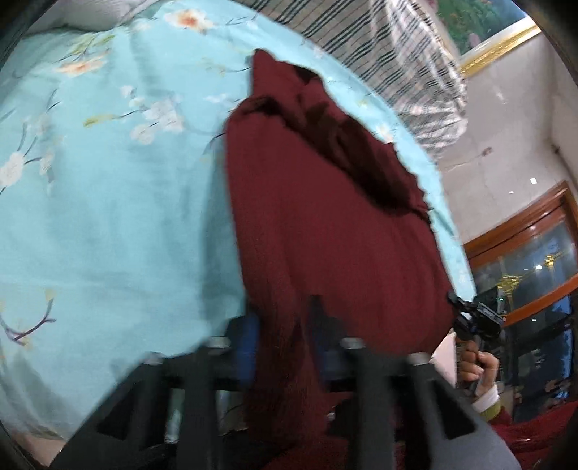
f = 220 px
- Give a pixel on a light blue floral bedsheet, and its distance along the optical axis in centimeters.
- (108,181), 11 centimetres
- i need the depth for point (156,162)
- 14 centimetres.
- distance camera point (333,175)
- 27 centimetres.
